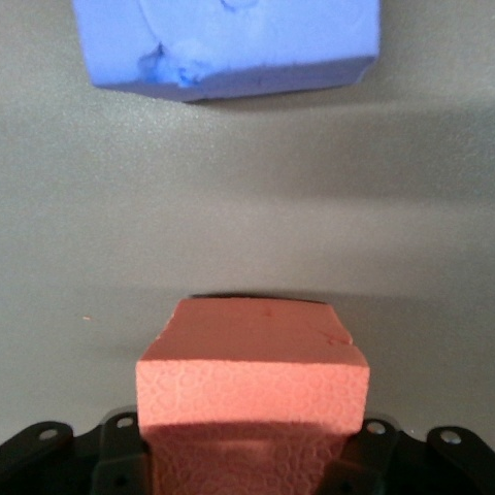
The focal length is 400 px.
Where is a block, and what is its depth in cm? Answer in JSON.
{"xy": [183, 51], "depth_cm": 8.1}
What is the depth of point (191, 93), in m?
0.113
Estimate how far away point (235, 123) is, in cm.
14.1
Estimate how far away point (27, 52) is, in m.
0.140
